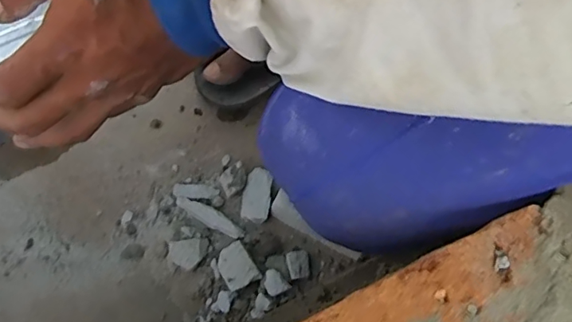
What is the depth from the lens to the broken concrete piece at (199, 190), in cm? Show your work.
Edge pixels: (172, 190), (219, 191)
Physical size parallel to the image plane ~ 4.7 cm
Size in pixels = sqrt((219 - 172)**2 + (191 - 190)**2) = 47 px
Focal length ~ 530 px
Depth = focal length * physical size / size in pixels = 530 * 4.7 / 47 = 53.0 cm
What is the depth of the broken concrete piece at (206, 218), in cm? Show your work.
Edge pixels: (176, 198), (243, 235)
Physical size parallel to the image plane ~ 7.4 cm
Size in pixels = sqrt((243 - 176)**2 + (235 - 198)**2) = 77 px
Depth = focal length * physical size / size in pixels = 530 * 7.4 / 77 = 50.9 cm
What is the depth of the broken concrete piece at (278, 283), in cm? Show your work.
Edge pixels: (266, 270), (284, 291)
Physical size parallel to the image plane ~ 2.5 cm
Size in pixels = sqrt((284 - 266)**2 + (291 - 270)**2) = 28 px
Depth = focal length * physical size / size in pixels = 530 * 2.5 / 28 = 47.3 cm
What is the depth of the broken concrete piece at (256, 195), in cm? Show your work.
Edge pixels: (261, 168), (253, 222)
Physical size parallel to the image plane ~ 5.5 cm
Size in pixels = sqrt((261 - 253)**2 + (222 - 168)**2) = 55 px
Depth = focal length * physical size / size in pixels = 530 * 5.5 / 55 = 53.0 cm
